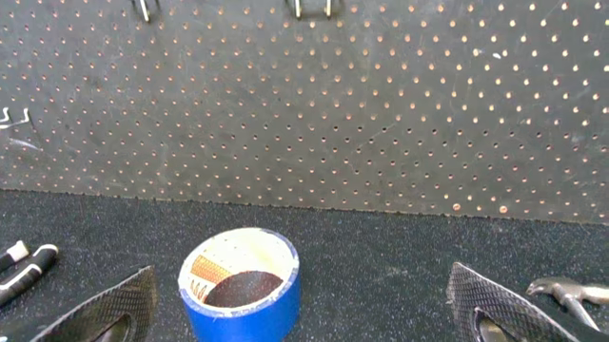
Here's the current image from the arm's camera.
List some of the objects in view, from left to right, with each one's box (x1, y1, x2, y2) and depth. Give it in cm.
- black pegboard: [0, 0, 609, 223]; 30.4 cm
- blue tape roll: [179, 228, 300, 341]; 21.8 cm
- metal claw hammer: [526, 277, 609, 331]; 25.6 cm

